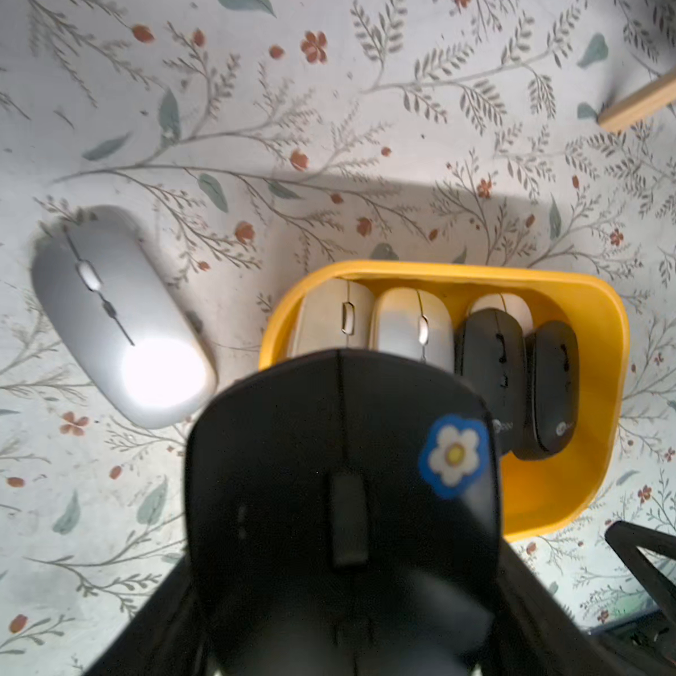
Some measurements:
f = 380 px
### Would the gripper still be short of the pale mice at (333, 312) after advancing 90 millimetres in the direction it points? (Y/N)
Y

### Figure out the distance from the fingertips to the yellow box at (611, 372). Use millimeters. Spell it out.
two hundred forty-four millimetres

### Relative to the gripper, how far over to the left or right is the pale mice at (333, 312)? Use millimeters. Spell it out.
five millimetres to the left

